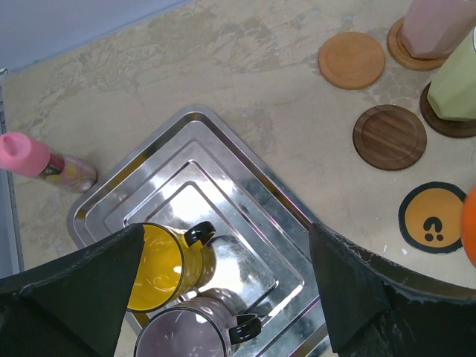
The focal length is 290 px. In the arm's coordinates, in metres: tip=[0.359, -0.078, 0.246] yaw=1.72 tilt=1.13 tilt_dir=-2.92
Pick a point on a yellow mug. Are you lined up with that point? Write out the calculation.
Yellow mug: pixel (160, 268)
Where the gripper would land if lowered straight down: (261, 251)
Error right in the image: about -0.128 m
Error up in the image: about -0.020 m
Image right, in the arm's axes = (cos(yaw), sin(yaw)) = (cos(1.72), sin(1.72)) = (-0.149, 0.989)
Image up, in the arm's axes = (-sin(yaw), cos(yaw)) = (-0.989, -0.149)
Move = error right * image right + error up * image up = -0.128 * (-0.149, 0.989) + (-0.020) * (-0.989, -0.149) = (0.039, -0.124) m
New position = tip + move = (0.359, -0.078) + (0.039, -0.124) = (0.398, -0.202) m
Distance to move = sqrt(0.039^2 + (-0.124)^2) = 0.130 m
Lined up (within 0.02 m)? 0.130 >= 0.02, so no
